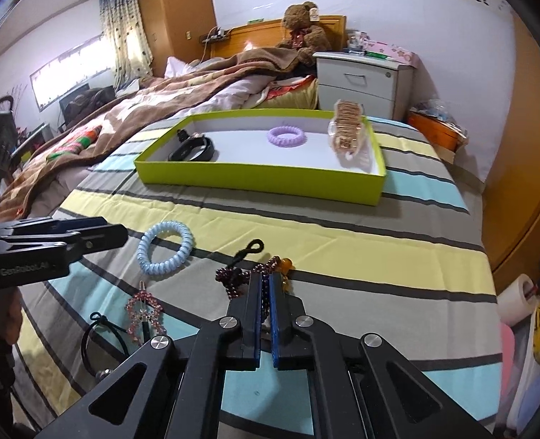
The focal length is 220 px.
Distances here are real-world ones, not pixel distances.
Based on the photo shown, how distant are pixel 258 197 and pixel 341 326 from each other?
0.135 meters

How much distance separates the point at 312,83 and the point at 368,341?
1.142m

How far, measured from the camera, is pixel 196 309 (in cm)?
13.4

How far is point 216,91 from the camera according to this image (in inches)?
28.45

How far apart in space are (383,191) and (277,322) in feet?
0.582

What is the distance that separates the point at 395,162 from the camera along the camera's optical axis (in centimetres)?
23.4

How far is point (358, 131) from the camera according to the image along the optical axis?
20.9 centimetres

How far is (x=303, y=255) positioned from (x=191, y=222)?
0.104m

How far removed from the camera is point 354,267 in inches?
5.75

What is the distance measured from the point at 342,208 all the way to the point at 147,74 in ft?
9.634

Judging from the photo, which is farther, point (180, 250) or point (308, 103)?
point (308, 103)

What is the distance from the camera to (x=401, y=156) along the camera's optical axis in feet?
0.799

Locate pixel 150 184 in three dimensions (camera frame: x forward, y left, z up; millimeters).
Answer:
(246, 150, 44)

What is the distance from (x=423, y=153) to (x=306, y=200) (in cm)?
20.9

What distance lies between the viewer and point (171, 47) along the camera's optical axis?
1.460 m

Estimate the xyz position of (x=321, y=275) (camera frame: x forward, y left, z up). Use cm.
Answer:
(14.5, -3.6, -3.9)

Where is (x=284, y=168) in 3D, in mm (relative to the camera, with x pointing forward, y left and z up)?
(181, -13, 43)

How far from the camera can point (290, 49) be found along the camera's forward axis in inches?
38.13

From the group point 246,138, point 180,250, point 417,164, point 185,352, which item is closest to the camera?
point 185,352

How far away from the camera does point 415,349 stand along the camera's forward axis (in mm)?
97

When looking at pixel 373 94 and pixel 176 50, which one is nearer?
pixel 373 94

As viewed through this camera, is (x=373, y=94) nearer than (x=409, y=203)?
No

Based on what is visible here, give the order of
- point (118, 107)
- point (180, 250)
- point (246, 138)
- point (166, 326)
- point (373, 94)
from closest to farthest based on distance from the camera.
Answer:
point (166, 326) < point (180, 250) < point (246, 138) < point (373, 94) < point (118, 107)
